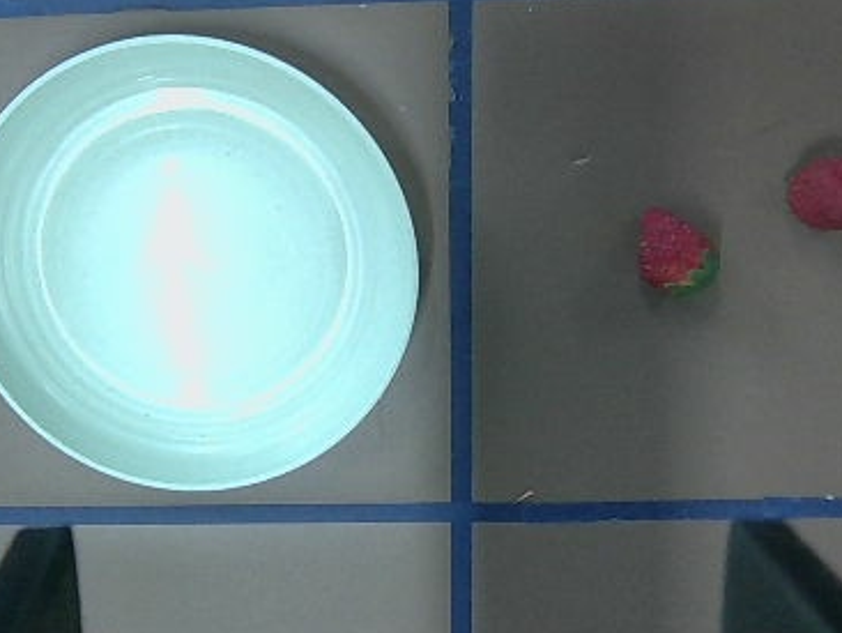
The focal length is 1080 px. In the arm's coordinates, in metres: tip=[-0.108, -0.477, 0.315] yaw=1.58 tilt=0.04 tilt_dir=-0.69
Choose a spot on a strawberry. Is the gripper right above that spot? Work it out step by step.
Strawberry: at (679, 254)
Going straight down, the gripper lands at: (386, 208)
Error right in the image ≈ 0.119 m
Error up in the image ≈ -0.018 m
Image right, in the arm's axes = (cos(yaw), sin(yaw)) = (cos(1.58), sin(1.58)) = (-0.009, 1.000)
Image up, in the arm's axes = (-sin(yaw), cos(yaw)) = (-1.000, -0.009)
Move = error right × image right + error up × image up = 0.119 × (-0.009, 1.000) + (-0.018) × (-1.000, -0.009) = (0.017, 0.119) m
Goal = tip + move = (-0.108, -0.477) + (0.017, 0.119) = (-0.091, -0.358) m
Distance to move = √(0.017² + 0.119²) = 0.120 m
Lined up (within 0.02 m)? 0.120 ≥ 0.02, so no
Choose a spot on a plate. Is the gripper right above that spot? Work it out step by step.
Plate: at (182, 240)
Going straight down, the gripper lands at: (386, 208)
Error right in the image ≈ -0.088 m
Error up in the image ≈ -0.016 m
Image right, in the arm's axes = (cos(yaw), sin(yaw)) = (cos(1.58), sin(1.58)) = (-0.009, 1.000)
Image up, in the arm's axes = (-sin(yaw), cos(yaw)) = (-1.000, -0.009)
Move = error right × image right + error up × image up = -0.088 × (-0.009, 1.000) + (-0.016) × (-1.000, -0.009) = (0.017, -0.088) m
Goal = tip + move = (-0.108, -0.477) + (0.017, -0.088) = (-0.091, -0.565) m
Distance to move = √(0.017² + (-0.088)²) = 0.090 m
Lined up (within 0.02 m)? 0.090 ≥ 0.02, so no
